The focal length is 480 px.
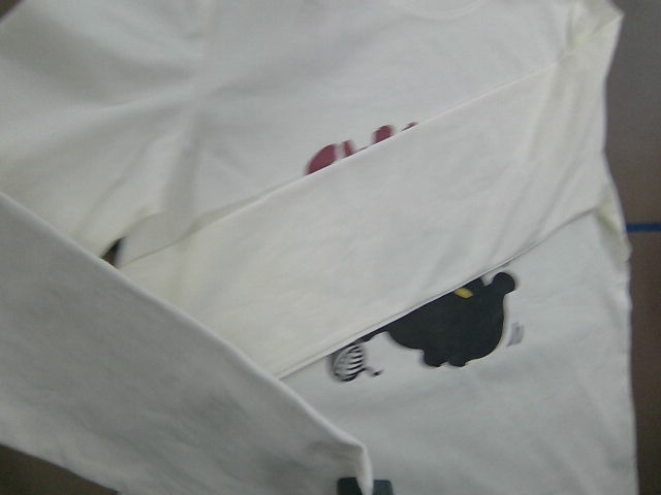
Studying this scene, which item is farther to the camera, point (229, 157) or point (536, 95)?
point (536, 95)

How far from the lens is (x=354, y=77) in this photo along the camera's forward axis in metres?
0.335

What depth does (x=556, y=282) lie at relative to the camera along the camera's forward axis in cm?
39.3

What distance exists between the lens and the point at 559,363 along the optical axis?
1.275 ft

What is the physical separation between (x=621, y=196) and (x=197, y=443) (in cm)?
40.6

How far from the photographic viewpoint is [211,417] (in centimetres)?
21.3

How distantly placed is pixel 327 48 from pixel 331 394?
0.753 feet

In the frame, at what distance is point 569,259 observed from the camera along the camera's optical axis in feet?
1.312

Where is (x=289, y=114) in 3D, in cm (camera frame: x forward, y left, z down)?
(31.7, 2.7, -8.9)

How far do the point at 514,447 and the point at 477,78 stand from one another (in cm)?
28.5

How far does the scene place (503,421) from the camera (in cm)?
36.2

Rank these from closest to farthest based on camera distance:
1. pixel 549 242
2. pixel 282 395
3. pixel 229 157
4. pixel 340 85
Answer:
1. pixel 282 395
2. pixel 229 157
3. pixel 340 85
4. pixel 549 242

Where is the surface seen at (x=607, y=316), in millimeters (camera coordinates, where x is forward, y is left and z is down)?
(414, -239, 57)

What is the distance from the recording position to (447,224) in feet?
1.157

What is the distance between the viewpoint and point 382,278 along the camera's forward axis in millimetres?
329

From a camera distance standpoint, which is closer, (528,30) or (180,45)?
(180,45)

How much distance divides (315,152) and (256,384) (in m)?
0.174

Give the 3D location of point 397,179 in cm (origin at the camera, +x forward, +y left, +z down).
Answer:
(34.1, -4.7, -5.0)

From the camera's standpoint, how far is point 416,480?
1.064 feet

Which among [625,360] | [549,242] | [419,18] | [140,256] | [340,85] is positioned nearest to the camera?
[140,256]

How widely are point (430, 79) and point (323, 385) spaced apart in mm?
233

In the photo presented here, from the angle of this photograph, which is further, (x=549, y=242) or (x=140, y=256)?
(x=549, y=242)

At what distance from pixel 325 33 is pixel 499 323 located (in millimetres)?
244
